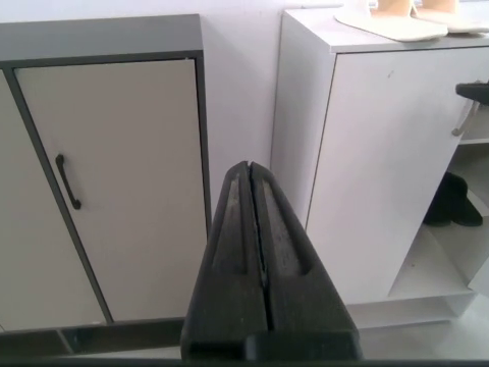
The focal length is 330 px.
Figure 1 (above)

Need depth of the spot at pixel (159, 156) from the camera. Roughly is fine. Estimated at 19 inches.
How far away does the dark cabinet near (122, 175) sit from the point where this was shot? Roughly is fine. About 19 inches from the camera.
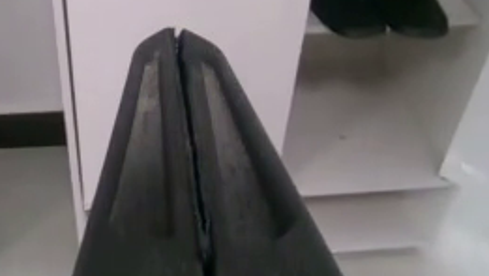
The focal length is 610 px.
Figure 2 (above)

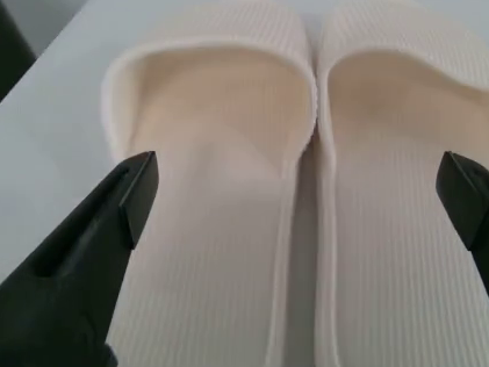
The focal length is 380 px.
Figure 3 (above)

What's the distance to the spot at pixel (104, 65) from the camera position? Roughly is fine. Somewhere near 12 inches.
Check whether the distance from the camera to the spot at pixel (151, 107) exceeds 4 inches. yes
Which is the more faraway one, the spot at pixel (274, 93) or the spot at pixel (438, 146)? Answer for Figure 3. The spot at pixel (274, 93) is farther.
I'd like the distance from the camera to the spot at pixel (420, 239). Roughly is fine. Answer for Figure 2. I'd say 33 inches.
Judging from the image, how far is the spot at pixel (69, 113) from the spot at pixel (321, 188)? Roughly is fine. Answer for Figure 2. Approximately 12 inches.
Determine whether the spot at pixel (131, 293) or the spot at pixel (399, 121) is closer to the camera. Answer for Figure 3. The spot at pixel (131, 293) is nearer the lens.
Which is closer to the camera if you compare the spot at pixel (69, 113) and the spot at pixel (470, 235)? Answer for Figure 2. The spot at pixel (69, 113).
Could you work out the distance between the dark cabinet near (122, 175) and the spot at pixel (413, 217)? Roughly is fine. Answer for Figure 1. About 20 inches apart.
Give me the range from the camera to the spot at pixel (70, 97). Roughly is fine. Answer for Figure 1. Depth: 16 inches.
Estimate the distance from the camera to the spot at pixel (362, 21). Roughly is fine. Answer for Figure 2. Close to 26 inches.
